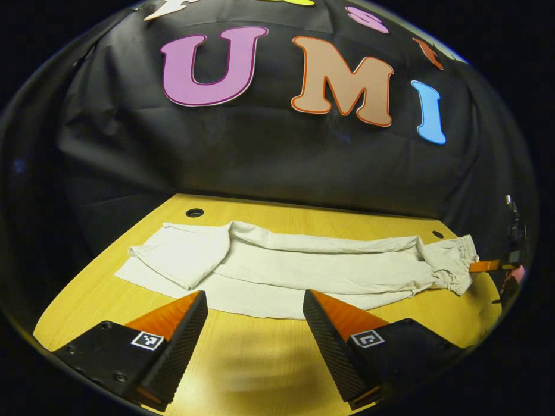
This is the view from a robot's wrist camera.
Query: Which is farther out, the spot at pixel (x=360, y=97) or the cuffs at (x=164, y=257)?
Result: spot at pixel (x=360, y=97)
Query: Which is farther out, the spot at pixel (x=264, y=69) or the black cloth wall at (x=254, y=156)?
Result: black cloth wall at (x=254, y=156)
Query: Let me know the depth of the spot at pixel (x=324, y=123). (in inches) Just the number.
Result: 17.2
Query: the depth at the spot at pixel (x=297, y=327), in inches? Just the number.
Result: 8.4
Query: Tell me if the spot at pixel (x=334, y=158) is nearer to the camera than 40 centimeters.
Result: No.
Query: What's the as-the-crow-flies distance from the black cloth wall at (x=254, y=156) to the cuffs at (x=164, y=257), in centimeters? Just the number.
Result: 36.4
